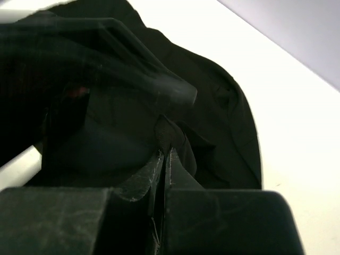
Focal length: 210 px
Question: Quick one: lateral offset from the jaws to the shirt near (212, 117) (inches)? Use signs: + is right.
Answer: 3.5

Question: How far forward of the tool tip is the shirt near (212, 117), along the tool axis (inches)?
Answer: 9.2

